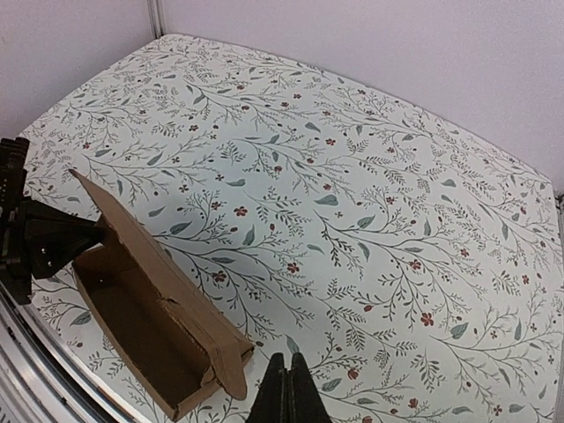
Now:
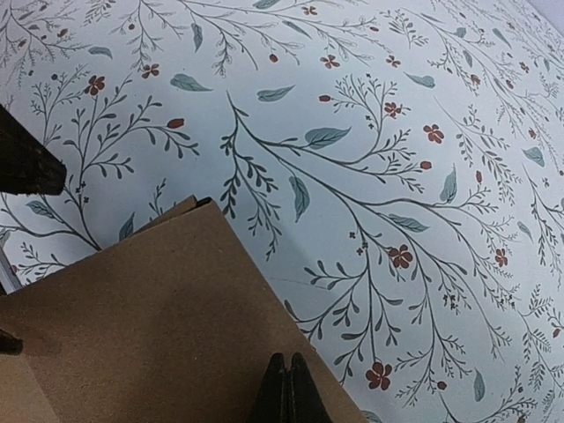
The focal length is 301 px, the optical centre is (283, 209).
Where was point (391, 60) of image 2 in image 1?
[218, 177]
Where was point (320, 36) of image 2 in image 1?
[180, 175]
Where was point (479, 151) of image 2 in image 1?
[274, 212]
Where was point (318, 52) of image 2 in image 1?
[178, 184]
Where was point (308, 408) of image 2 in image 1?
on the gripper
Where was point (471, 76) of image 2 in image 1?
[275, 167]
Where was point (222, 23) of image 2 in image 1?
[131, 177]
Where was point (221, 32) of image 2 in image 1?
[131, 183]
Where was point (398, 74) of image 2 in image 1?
[221, 184]
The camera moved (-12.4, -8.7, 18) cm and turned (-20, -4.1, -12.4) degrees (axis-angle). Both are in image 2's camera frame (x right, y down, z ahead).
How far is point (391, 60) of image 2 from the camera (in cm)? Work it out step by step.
Match in image 1: (218, 177)
Lens distortion: too large to triangulate
Depth ≈ 21.1 cm
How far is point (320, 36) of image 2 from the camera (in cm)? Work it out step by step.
Match in image 1: (180, 175)
Lens distortion: too large to triangulate
Depth ≈ 21.0 cm
